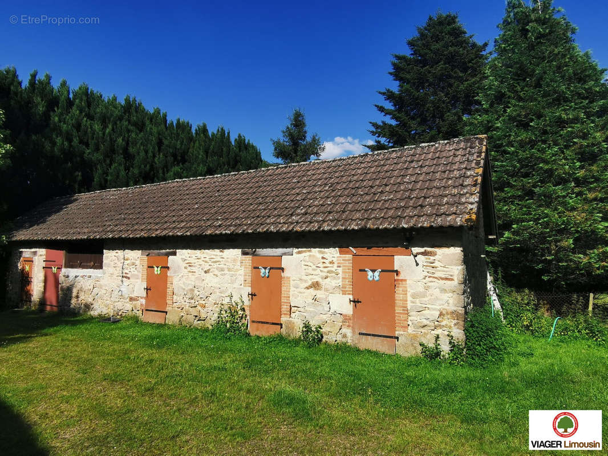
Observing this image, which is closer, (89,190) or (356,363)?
(356,363)

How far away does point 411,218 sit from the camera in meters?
7.61

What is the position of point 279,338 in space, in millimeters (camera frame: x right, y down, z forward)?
(-624, 2775, 8805)

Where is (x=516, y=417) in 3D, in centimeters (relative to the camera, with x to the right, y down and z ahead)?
(292, 261, 481)

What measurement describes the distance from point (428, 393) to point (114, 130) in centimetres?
2236

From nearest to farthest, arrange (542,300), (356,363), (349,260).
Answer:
(356,363), (349,260), (542,300)

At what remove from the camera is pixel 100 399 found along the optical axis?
213 inches

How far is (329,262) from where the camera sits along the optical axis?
8.49 m

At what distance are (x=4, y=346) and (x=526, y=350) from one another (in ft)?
40.1

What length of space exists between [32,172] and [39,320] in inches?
386

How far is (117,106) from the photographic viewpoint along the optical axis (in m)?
22.3

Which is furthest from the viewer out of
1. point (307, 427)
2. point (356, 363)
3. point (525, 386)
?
point (356, 363)

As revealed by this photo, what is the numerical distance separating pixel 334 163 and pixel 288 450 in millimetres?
8764

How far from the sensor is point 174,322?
35.3 ft

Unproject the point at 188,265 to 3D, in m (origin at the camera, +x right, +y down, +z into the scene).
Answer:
(-3.52, 1.16, 10.68)

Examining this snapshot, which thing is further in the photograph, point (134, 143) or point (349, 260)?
point (134, 143)

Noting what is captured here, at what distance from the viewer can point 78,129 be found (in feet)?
66.6

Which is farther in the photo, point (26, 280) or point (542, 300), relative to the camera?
point (26, 280)

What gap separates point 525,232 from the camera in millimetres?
13164

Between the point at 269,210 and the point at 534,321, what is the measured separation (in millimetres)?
7995

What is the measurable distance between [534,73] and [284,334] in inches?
576

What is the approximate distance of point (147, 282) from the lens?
1146 cm

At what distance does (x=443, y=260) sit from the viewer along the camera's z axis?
725 centimetres
